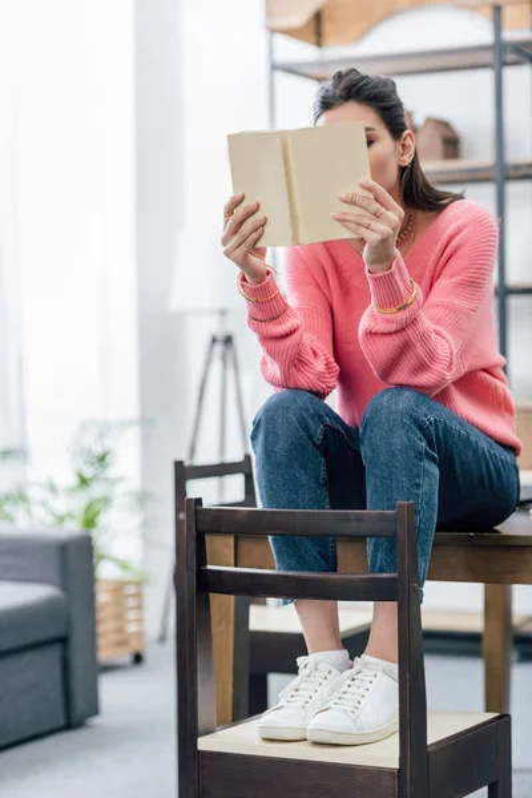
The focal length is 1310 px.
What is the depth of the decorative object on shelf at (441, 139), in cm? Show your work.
Edges: (431, 116), (431, 161)
Physical size ~ 14.4 cm
Size in the image = 161 - 116 = 45 px
Distance from the camera = focal length * physical size / size in the image = 1310 * 14.4 / 45 = 419.2 cm
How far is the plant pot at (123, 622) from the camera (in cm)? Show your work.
Edges: (117, 578), (120, 663)
Physical size ~ 27.3 cm
Size in the image = sqrt((120 - 117)**2 + (663 - 578)**2) = 85 px
Distance from the camera = focal length * physical size / size in the image = 1310 * 27.3 / 85 = 420.7 cm
